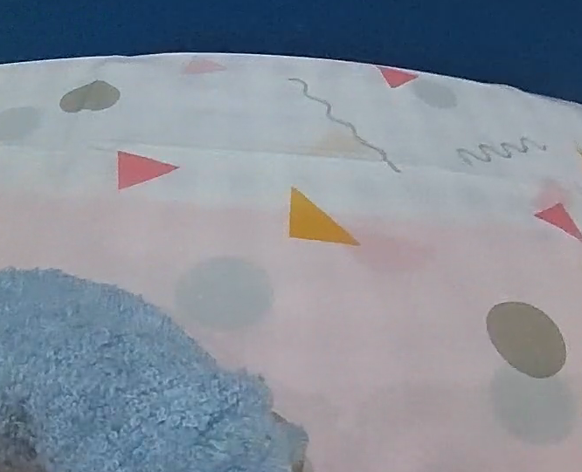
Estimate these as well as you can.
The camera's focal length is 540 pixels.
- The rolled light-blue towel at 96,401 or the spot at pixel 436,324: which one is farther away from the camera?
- the spot at pixel 436,324
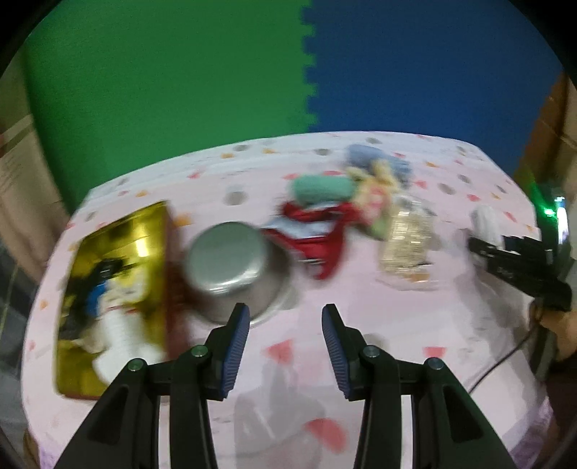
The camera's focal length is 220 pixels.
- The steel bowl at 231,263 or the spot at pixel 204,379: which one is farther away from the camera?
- the steel bowl at 231,263
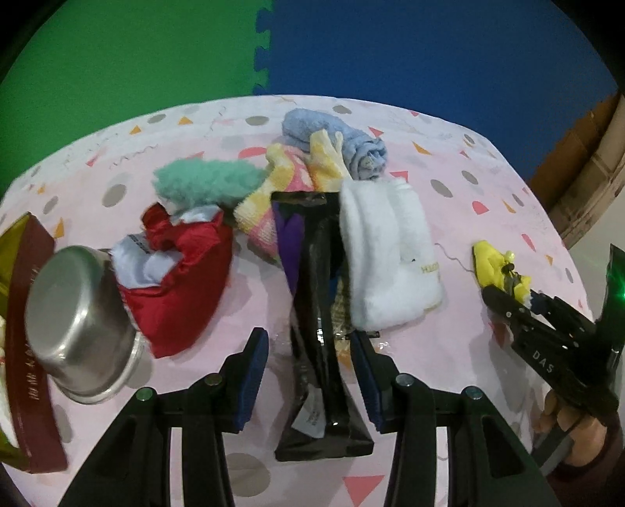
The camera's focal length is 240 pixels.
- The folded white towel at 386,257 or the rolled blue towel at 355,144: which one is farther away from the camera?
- the rolled blue towel
